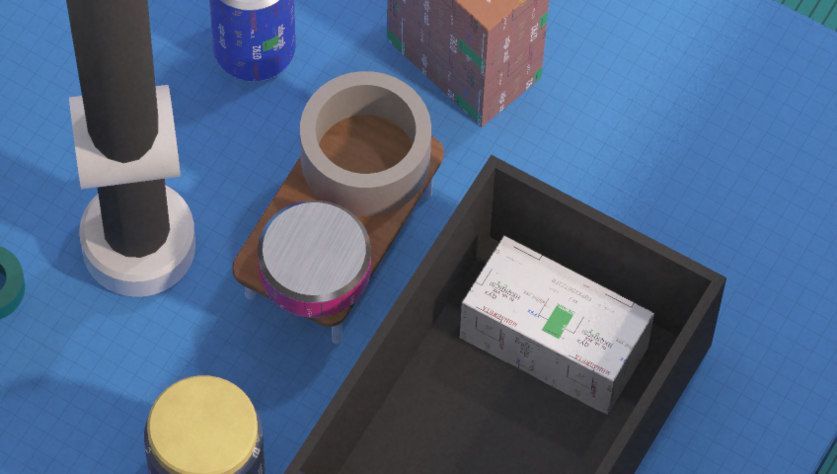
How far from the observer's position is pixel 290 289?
2.543 metres

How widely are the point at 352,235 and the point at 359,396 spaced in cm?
12.6

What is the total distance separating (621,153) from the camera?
2.708 meters

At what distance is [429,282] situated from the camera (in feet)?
8.369

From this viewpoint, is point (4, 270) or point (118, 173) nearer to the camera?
point (118, 173)

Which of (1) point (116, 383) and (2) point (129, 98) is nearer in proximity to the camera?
(2) point (129, 98)

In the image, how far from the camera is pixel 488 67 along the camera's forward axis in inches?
103.58

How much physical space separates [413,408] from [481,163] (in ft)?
0.715

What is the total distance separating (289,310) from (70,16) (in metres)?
0.443

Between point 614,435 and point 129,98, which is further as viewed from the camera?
point 614,435

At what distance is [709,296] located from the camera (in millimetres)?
2521

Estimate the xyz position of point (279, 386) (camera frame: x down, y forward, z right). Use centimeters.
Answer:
(11.4, 261.4, -10.6)

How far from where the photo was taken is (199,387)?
2.494 metres

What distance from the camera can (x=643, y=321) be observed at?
2568 mm

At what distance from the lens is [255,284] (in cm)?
258.3

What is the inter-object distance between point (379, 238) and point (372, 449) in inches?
6.30

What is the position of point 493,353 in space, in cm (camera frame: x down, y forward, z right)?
(8.9, 262.1, 5.7)
